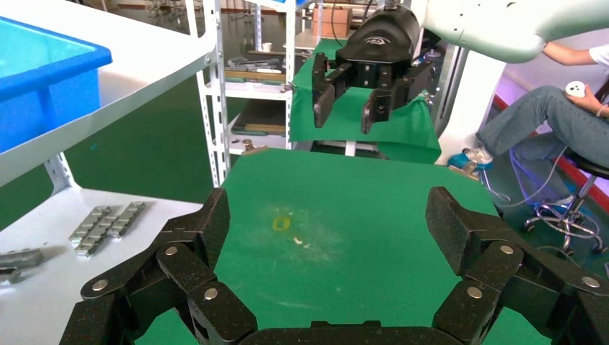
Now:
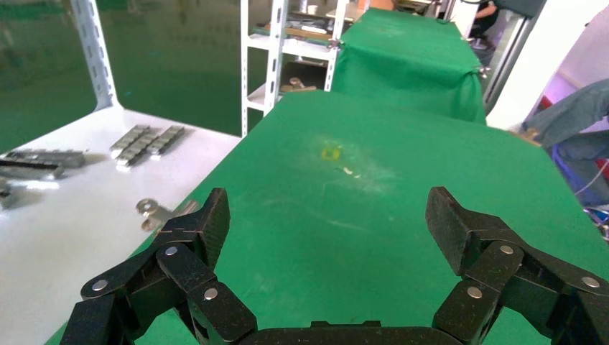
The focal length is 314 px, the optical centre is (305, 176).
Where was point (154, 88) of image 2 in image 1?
[120, 138]
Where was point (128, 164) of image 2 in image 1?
[89, 253]
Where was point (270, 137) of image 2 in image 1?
hidden
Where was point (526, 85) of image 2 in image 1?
[474, 98]
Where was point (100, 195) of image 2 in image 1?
[61, 294]
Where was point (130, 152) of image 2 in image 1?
[90, 240]
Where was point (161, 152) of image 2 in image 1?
[121, 234]
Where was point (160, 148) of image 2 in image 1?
[120, 230]
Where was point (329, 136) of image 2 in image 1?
[280, 203]
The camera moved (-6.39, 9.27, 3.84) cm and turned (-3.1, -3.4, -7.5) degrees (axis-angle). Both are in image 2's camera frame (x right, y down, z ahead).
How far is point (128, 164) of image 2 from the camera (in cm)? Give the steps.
Match in image 1: (89, 253)
Lens distortion: small
With the camera's turn undone = (89, 253) rotated by (3.1, 3.4, 7.5) degrees = (111, 207)
Parallax in y = 207 - 164 = 43 px
Pixels from centre = 207 - 176 = 31 px
Depth = (focal length * move down - pixels from centre * move ahead) / parallax = (314 * 9.27 - 31 * 3.84) / 43 = (2910.78 - 119.04) / 43 = 2791.74 / 43 = 64.9 cm
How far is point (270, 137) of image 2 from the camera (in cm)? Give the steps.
Match in image 1: hidden, so can't triangulate
Depth by eye ≈ 57.6 cm
